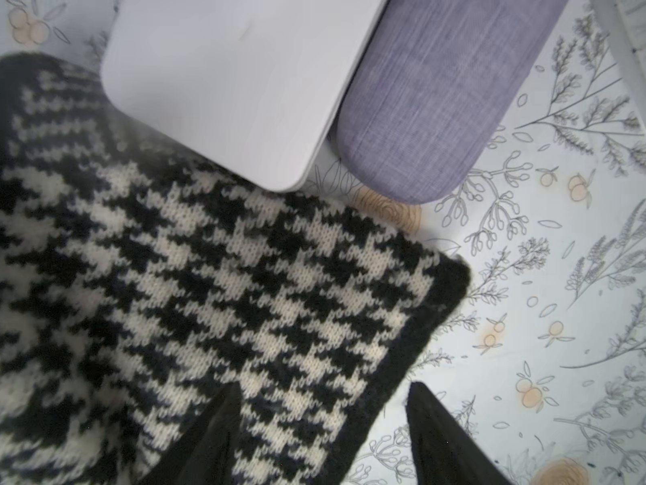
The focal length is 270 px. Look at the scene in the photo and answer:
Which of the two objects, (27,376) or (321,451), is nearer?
(27,376)

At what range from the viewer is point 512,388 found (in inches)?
6.44

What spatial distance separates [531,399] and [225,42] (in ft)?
0.755

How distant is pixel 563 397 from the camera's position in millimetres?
167

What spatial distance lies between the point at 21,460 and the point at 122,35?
5.78 inches

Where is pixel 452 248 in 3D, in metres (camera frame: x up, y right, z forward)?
(-0.003, 0.072, 0.150)

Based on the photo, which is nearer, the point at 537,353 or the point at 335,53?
the point at 335,53

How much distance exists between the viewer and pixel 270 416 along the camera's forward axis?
0.149 m

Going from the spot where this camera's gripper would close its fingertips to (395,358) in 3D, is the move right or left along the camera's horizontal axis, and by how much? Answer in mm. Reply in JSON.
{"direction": "right", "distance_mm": 37}

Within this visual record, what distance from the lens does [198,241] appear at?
0.133 meters

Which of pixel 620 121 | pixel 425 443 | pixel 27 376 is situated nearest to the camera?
pixel 425 443

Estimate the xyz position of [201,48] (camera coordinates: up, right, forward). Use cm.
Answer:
(5.4, -3.7, 8.2)

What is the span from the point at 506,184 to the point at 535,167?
0.058ft

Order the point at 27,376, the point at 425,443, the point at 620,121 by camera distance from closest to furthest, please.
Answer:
the point at 425,443 < the point at 27,376 < the point at 620,121

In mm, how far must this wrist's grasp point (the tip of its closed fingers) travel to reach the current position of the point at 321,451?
82

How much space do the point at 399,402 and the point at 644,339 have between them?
154 millimetres

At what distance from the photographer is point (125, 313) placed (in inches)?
5.35

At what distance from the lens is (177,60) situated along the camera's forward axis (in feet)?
0.270

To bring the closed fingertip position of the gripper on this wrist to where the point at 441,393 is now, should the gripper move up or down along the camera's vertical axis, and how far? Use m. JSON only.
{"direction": "down", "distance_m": 0.033}

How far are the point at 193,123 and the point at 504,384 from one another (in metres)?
0.204

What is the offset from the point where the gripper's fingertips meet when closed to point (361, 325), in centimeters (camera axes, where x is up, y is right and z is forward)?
(1.1, 1.9, 4.5)

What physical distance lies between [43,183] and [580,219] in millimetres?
275

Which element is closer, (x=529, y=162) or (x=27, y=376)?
(x=27, y=376)

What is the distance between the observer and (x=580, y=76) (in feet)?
0.460

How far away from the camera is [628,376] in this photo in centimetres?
16.7

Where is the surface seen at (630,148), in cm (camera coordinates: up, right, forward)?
(4.7, 16.7, 14.7)

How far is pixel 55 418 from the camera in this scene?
111 millimetres
